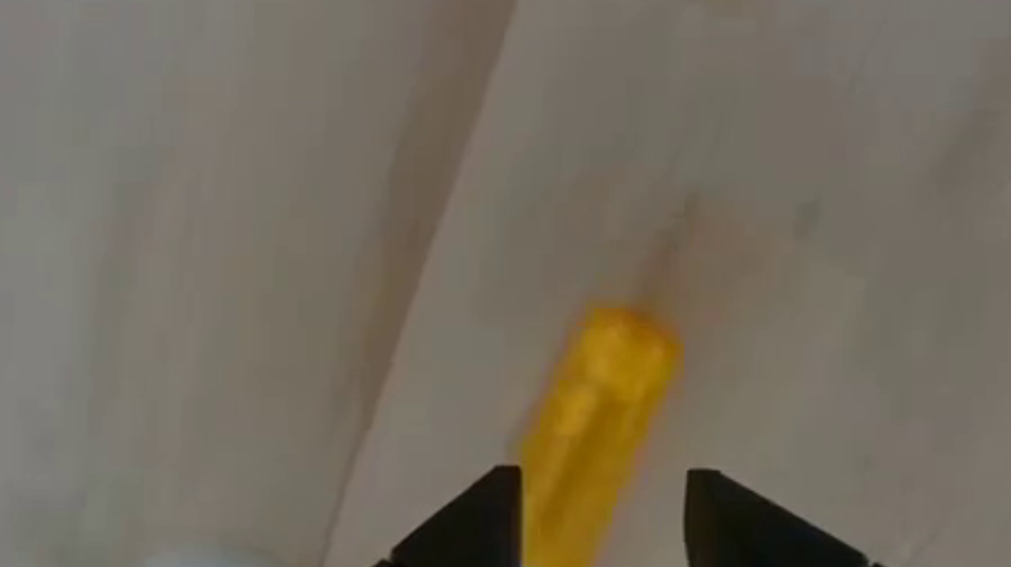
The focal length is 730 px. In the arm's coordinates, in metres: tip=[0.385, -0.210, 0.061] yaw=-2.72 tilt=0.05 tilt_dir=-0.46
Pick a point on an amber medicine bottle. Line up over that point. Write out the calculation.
Amber medicine bottle: pixel (597, 426)
Going straight down, the gripper lands at: (599, 382)
Error right in the picture ~ 0.000 m
Error up in the picture ~ -0.011 m
Picture right, in the arm's axes = (cos(yaw), sin(yaw)) = (cos(-2.72), sin(-2.72)) = (-0.912, -0.409)
Picture up, in the arm's axes = (-sin(yaw), cos(yaw)) = (0.409, -0.912)
Move = error right * picture right + error up * picture up = 0.000 * (-0.912, -0.409) + (-0.011) * (0.409, -0.912) = (-0.004, 0.010) m
Goal = tip + move = (0.385, -0.210) + (-0.004, 0.010) = (0.381, -0.200) m
Length of the move = sqrt((-0.004)**2 + 0.010**2) = 0.011 m
Lined up already (within 0.02 m)? 0.011 < 0.02, so yes
